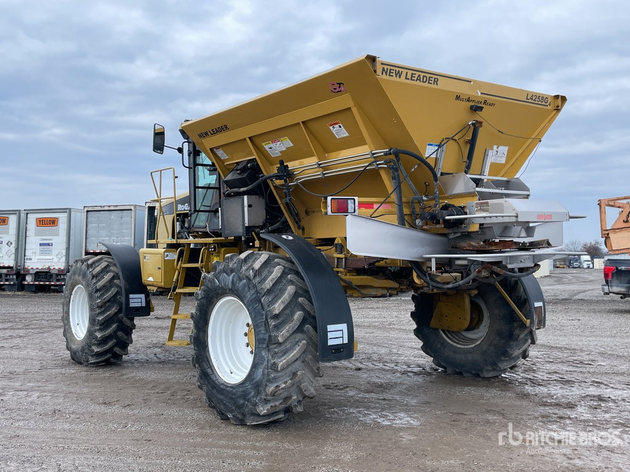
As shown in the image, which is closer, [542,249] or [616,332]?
[542,249]

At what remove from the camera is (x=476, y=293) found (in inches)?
239

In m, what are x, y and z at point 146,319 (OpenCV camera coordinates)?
(-3.97, 1.97, 13.71)

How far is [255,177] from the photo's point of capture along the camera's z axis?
6328 mm

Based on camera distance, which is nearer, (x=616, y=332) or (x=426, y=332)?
(x=426, y=332)

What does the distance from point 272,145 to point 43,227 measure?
59.7ft

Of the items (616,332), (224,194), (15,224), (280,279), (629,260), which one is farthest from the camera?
(15,224)

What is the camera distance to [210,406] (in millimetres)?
5090

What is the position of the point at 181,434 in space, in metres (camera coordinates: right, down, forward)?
(-1.04, 1.55, 4.55)

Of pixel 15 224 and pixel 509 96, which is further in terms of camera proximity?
pixel 15 224

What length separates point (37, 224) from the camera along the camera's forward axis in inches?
844

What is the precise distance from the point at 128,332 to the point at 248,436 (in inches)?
136

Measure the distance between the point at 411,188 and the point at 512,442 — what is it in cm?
222

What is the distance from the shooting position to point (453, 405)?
535 cm

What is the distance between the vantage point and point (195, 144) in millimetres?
6996

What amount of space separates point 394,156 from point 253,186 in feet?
5.59

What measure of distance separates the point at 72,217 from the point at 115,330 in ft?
50.7

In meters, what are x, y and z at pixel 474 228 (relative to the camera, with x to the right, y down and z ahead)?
(1.35, -0.06, 4.93)

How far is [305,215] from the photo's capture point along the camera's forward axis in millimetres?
6090

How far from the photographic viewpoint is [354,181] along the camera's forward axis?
17.7ft

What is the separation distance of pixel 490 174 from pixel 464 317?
1.58 meters

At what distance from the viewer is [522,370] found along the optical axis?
274 inches

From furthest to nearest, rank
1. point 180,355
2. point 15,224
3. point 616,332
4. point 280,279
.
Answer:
point 15,224 > point 616,332 > point 180,355 > point 280,279
